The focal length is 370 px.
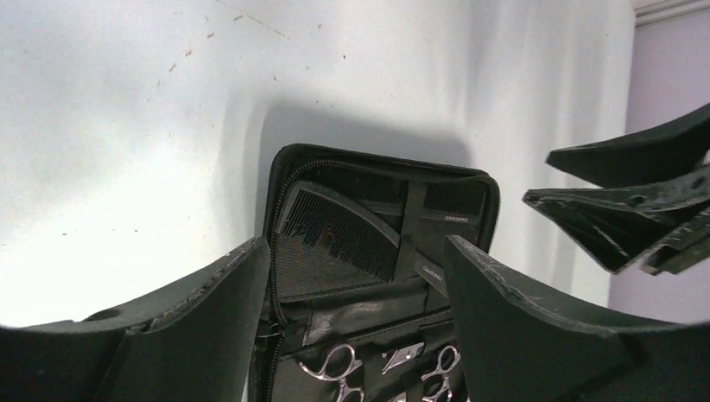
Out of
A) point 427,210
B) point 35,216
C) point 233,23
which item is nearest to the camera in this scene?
point 35,216

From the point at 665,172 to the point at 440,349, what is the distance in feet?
0.681

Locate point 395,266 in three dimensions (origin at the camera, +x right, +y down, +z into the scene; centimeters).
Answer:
(2.9, 4.7, 26.7)

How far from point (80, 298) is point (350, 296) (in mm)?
144

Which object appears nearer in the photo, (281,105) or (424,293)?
(281,105)

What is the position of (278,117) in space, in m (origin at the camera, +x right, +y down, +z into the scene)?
(-0.044, -0.048, 0.215)

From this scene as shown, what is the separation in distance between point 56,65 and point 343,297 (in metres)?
0.185

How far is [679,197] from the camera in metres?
0.190

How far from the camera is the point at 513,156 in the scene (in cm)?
40.3

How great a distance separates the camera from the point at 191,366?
81 millimetres

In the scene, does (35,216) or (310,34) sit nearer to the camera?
(35,216)

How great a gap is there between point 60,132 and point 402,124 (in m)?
0.207

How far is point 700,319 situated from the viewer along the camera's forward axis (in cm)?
59.8

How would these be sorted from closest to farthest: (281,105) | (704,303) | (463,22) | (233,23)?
(233,23) < (281,105) < (463,22) < (704,303)

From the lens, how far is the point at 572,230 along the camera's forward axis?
26.5cm

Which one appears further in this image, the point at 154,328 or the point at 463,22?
the point at 463,22

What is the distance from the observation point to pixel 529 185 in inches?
16.97

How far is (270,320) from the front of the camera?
0.684 ft

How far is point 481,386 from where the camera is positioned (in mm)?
104

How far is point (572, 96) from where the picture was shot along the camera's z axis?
1.667ft

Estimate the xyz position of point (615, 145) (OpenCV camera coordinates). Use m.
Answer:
(0.184, -0.039, 0.258)

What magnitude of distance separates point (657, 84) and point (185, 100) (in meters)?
0.849

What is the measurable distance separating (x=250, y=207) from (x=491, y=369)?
149mm
